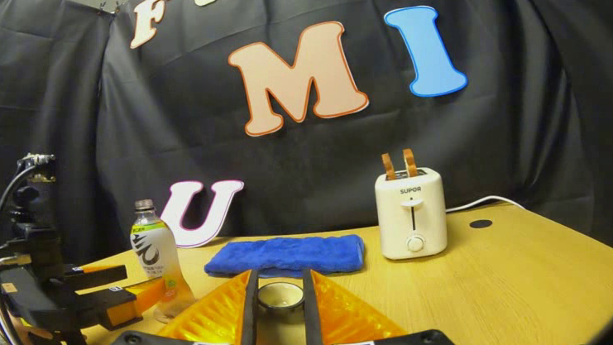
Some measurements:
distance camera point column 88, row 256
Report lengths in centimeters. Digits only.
78.6
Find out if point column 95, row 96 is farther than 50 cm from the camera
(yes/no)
Yes
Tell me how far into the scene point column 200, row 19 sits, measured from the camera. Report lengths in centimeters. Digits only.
82.3
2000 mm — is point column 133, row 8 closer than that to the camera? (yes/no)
Yes
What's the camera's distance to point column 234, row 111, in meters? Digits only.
0.795
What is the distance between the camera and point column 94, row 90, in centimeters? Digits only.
93.9
